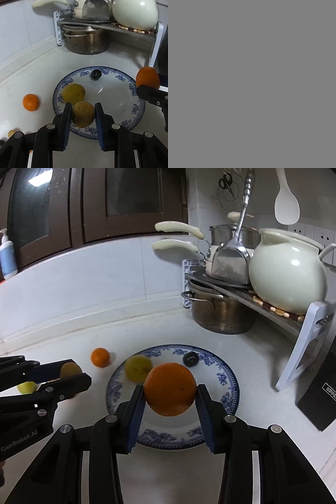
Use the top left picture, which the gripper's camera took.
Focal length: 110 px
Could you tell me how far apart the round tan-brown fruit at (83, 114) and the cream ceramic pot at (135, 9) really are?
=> 28.3 centimeters or so.
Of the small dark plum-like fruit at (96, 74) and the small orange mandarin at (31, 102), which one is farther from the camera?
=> The small dark plum-like fruit is farther.
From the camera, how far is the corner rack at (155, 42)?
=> Somewhere near 23.6 centimeters.
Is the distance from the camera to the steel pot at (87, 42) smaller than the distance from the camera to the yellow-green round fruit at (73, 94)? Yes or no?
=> No.
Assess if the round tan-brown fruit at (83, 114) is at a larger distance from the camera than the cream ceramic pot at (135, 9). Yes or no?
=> No.
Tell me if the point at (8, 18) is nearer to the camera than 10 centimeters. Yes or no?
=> No.
